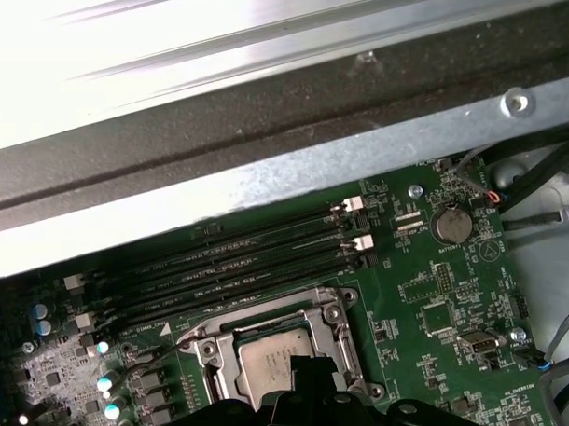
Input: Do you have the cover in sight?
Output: Yes.
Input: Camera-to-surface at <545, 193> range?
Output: Its depth is about 22.8 cm.
